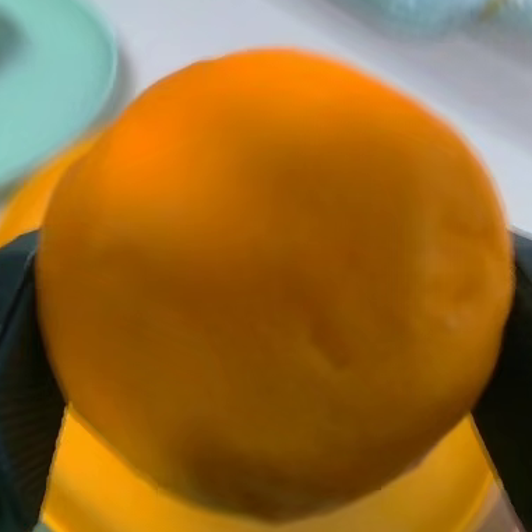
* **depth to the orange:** 2.4 inches
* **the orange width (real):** 2.2 inches
